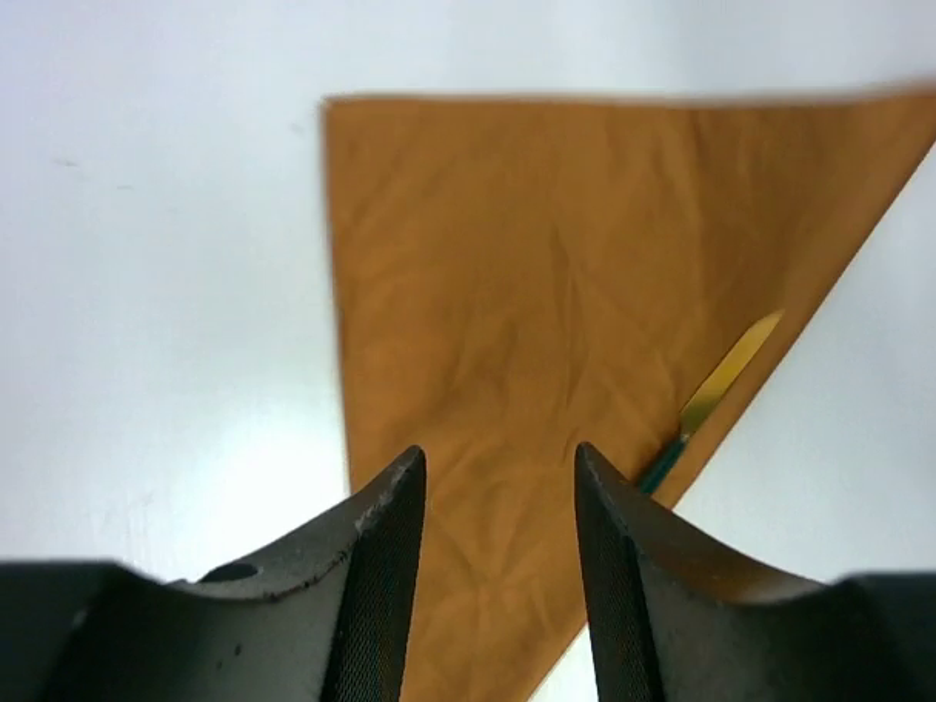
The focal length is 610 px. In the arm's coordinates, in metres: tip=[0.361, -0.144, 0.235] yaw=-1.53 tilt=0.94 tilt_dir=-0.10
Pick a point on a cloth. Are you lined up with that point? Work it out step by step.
Cloth: pixel (548, 265)
Going straight down, the gripper lands at: (432, 420)
Error right in the image ≈ 0.075 m
Error up in the image ≈ 0.100 m
Image right, in the arm's axes = (cos(yaw), sin(yaw)) = (cos(-1.53), sin(-1.53)) = (0.041, -0.999)
Image up, in the arm's axes = (-sin(yaw), cos(yaw)) = (0.999, 0.041)
Move = error right × image right + error up × image up = 0.075 × (0.041, -0.999) + 0.100 × (0.999, 0.041) = (0.103, -0.071) m
Goal = tip + move = (0.361, -0.144) + (0.103, -0.071) = (0.464, -0.215) m
Length of the move = √(0.103² + (-0.071)²) = 0.125 m
Lined up (within 0.02 m)? 0.125 ≥ 0.02, so no
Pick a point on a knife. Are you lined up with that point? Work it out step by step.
Knife: pixel (744, 350)
Going straight down, the gripper lands at: (432, 420)
Error right in the image ≈ 0.213 m
Error up in the image ≈ 0.046 m
Image right, in the arm's axes = (cos(yaw), sin(yaw)) = (cos(-1.53), sin(-1.53)) = (0.041, -0.999)
Image up, in the arm's axes = (-sin(yaw), cos(yaw)) = (0.999, 0.041)
Move = error right × image right + error up × image up = 0.213 × (0.041, -0.999) + 0.046 × (0.999, 0.041) = (0.055, -0.211) m
Goal = tip + move = (0.361, -0.144) + (0.055, -0.211) = (0.416, -0.355) m
Length of the move = √(0.055² + (-0.211)²) = 0.218 m
Lined up (within 0.02 m)? 0.218 ≥ 0.02, so no
